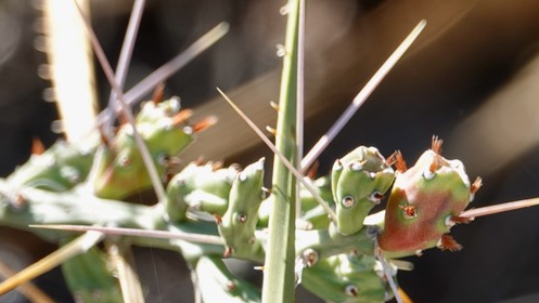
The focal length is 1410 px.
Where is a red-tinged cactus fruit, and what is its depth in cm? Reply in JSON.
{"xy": [426, 205], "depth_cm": 21.7}
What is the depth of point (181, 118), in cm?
28.1
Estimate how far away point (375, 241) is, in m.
0.227
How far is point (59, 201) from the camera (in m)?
0.284
